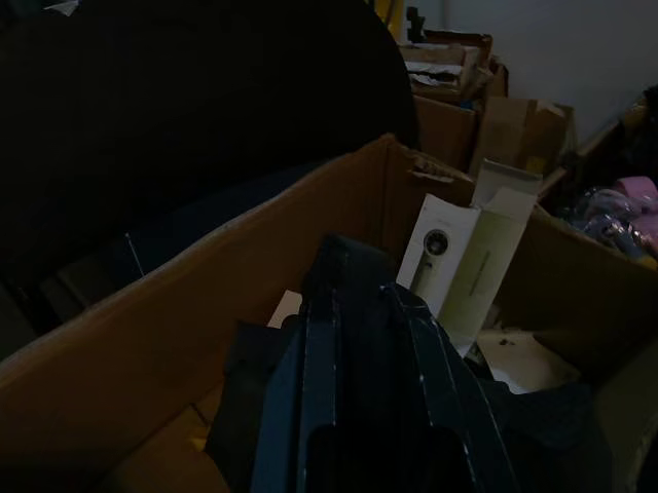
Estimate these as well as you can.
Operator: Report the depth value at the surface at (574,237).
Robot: 33.8 cm
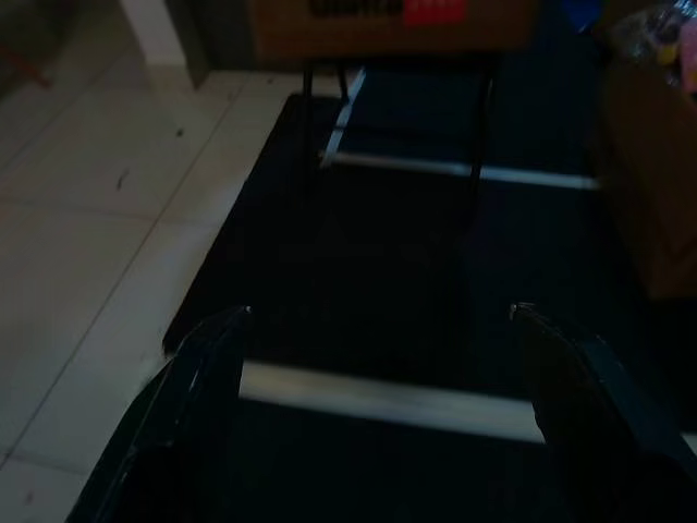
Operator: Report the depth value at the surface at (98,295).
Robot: 93.9 cm
